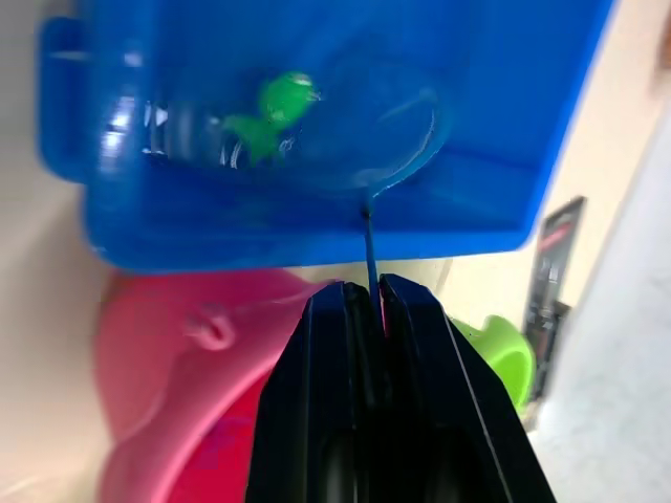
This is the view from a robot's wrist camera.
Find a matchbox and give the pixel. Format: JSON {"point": null}
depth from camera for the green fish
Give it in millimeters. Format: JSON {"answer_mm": 157}
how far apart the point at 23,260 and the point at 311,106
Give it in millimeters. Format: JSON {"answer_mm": 119}
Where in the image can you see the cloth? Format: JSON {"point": null}
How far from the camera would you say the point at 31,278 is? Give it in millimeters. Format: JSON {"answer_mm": 142}
